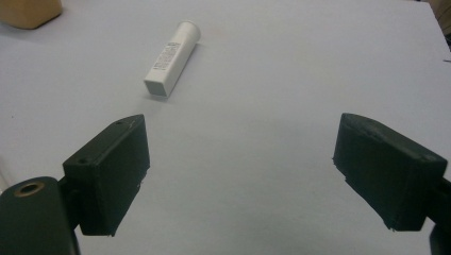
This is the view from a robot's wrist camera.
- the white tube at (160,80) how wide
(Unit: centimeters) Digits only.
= 2.3
